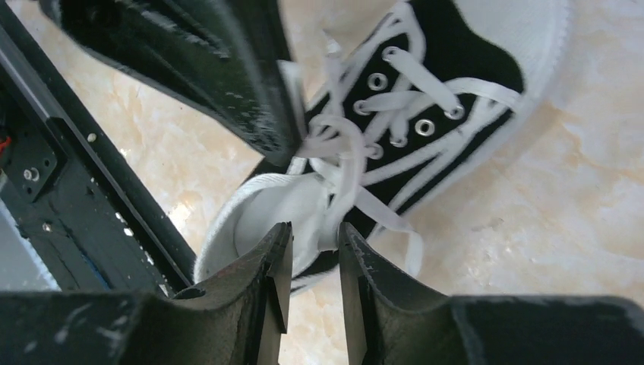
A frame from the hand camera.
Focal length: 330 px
Prompt: Compared with the jaws, is the shoe at pixel <427, 98> on the left or the right?
Response: Right

Prompt: After a 100 millimeters push forward along its pointing axis, is the end effector still shy of the shoe at pixel <427, 98>? (yes/no)
Response: No

